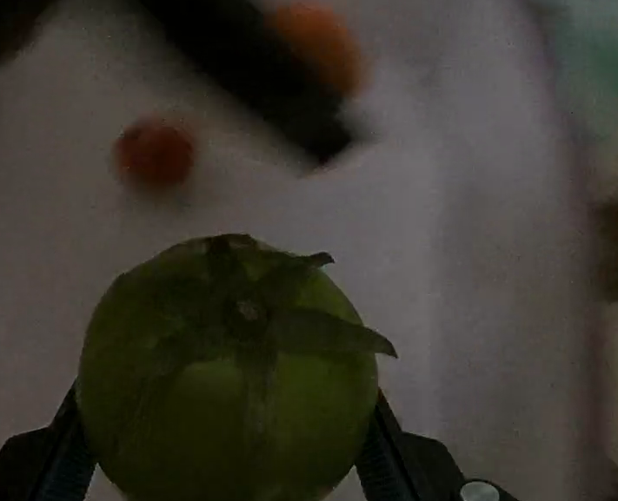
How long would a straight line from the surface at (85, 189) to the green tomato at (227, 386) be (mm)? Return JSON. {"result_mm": 212}
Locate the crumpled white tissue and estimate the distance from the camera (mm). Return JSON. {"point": null, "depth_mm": null}
